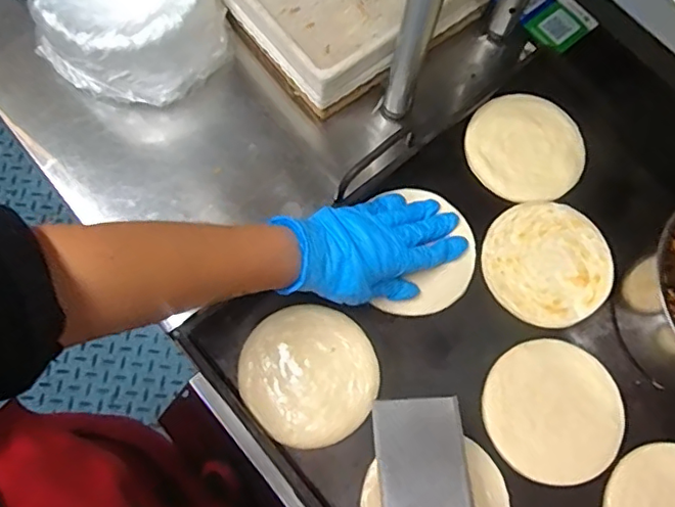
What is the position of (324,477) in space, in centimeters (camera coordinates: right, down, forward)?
(-1.1, 19.8, 51.3)

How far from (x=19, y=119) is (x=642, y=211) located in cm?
66.4

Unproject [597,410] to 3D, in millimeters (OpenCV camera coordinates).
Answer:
(235, 142, 525)

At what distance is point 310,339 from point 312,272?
0.336 ft

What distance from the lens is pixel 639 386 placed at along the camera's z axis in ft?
1.788

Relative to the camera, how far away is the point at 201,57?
60.1cm

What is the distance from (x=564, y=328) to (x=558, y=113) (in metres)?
0.232

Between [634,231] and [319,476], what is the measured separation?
15.27 inches

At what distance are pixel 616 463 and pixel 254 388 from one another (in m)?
0.331

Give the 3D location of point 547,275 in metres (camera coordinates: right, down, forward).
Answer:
(0.203, 0.021, 0.563)

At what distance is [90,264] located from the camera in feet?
1.117

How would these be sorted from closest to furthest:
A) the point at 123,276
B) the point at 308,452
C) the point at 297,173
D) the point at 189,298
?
the point at 123,276 < the point at 189,298 < the point at 308,452 < the point at 297,173

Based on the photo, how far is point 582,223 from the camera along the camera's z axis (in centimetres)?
58.3

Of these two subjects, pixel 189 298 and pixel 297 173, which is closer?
pixel 189 298

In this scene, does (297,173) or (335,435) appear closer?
(335,435)

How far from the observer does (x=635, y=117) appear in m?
0.660

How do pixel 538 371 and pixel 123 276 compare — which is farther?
pixel 538 371

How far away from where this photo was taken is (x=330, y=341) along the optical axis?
0.534m

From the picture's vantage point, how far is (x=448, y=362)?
1.775 feet

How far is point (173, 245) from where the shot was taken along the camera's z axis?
0.380 metres

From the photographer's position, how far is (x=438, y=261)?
55.5 centimetres

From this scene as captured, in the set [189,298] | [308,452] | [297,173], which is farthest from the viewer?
[297,173]

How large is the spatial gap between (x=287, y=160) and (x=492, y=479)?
14.25 inches
